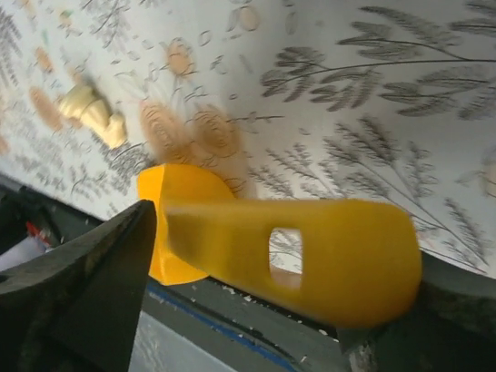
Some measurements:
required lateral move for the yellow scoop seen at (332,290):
right
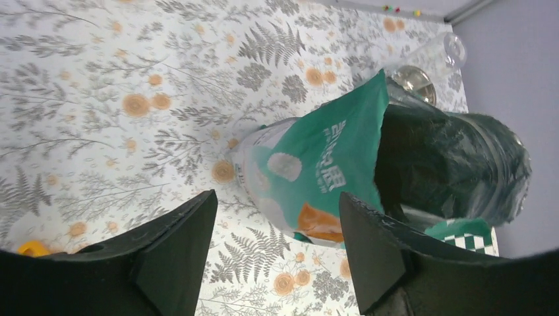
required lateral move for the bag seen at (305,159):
right
